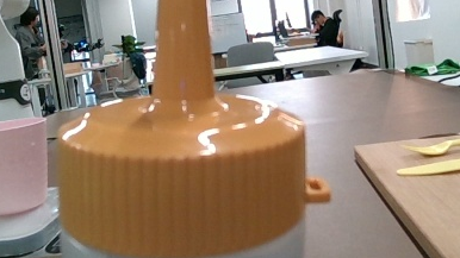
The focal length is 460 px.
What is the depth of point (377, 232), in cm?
38.6
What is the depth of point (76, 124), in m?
0.092
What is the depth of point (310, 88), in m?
1.364
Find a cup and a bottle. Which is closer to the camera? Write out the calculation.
Cup: at (7, 151), depth ≈ 42.2 cm
Bottle: at (181, 180), depth ≈ 7.8 cm
Depths: 7.8 < 42.2
Answer: bottle
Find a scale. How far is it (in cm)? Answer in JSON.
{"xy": [20, 243], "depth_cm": 38.2}
